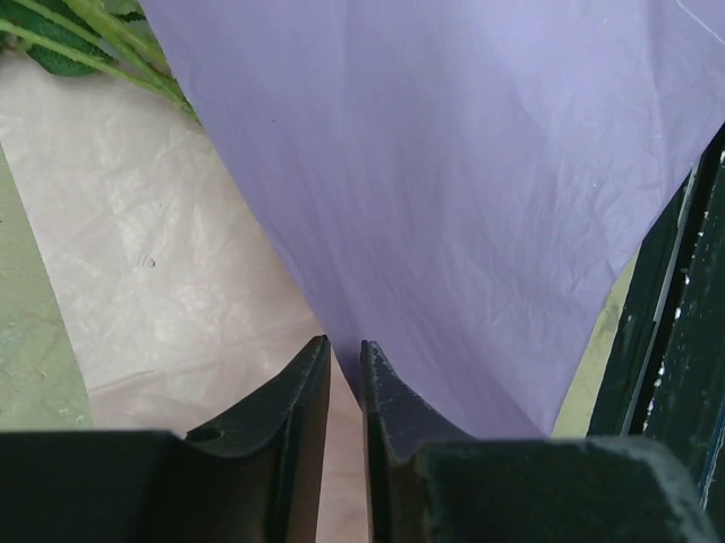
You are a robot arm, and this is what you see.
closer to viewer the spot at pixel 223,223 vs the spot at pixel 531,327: the spot at pixel 223,223
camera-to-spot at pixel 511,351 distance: 27 cm
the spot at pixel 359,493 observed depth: 26 cm
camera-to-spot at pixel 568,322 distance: 28 cm
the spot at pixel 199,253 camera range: 23 cm
